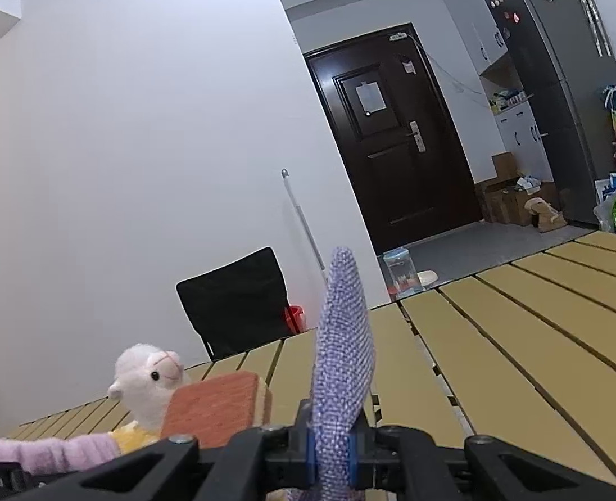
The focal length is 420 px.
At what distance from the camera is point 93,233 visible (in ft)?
6.025

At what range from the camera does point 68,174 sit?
1819mm

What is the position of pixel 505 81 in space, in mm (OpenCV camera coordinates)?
(1841, -1685, 3468)

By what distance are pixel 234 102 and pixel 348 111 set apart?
238.4cm

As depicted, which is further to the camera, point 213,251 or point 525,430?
point 213,251

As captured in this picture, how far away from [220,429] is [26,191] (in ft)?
7.277

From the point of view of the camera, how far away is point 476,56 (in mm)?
3528

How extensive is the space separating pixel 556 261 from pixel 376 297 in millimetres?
1309

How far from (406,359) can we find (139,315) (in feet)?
5.702

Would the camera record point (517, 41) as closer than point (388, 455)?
No

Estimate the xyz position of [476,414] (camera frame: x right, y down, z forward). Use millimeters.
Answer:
(115, 109, 252)

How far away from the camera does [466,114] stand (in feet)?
12.381

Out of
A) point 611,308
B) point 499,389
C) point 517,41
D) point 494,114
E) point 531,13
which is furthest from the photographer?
point 494,114

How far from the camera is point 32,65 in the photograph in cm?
177.2

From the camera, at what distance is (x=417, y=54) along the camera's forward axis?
3.750m

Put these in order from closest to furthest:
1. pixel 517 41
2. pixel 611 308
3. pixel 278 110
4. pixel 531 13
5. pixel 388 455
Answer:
pixel 388 455 → pixel 611 308 → pixel 278 110 → pixel 531 13 → pixel 517 41

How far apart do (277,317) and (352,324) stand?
3.996 ft

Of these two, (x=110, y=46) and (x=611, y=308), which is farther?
(x=110, y=46)

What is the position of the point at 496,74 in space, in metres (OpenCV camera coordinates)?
(1.774, -1.772, 3.516)

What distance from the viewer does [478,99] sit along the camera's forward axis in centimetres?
374.0

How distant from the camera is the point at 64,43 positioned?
5.728ft

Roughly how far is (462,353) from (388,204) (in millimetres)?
3674

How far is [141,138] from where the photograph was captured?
69.76 inches
